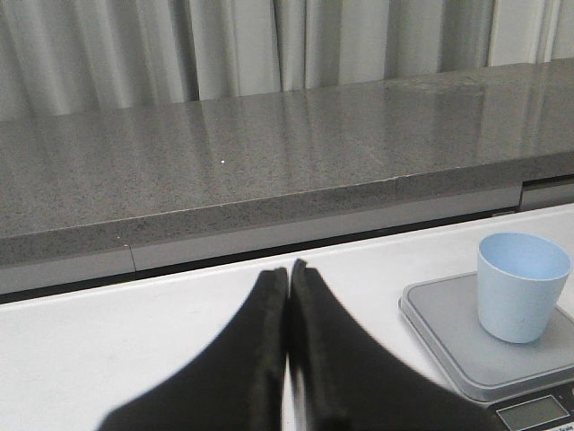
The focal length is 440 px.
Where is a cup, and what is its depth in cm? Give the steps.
Location: (525, 265)
Edges: (492, 334), (534, 235)
Span in pixels = sqrt((534 - 492)^2 + (334 - 235)^2) = 108 px
Physical span ≈ 10.1 cm
Distance from the camera = focal length * physical span / span in pixels = 440 * 10.1 / 108 = 41.1 cm
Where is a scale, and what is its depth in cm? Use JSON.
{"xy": [523, 382], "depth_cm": 37.9}
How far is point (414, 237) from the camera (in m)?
0.652
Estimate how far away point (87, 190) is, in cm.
65.1
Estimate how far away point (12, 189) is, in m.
0.673
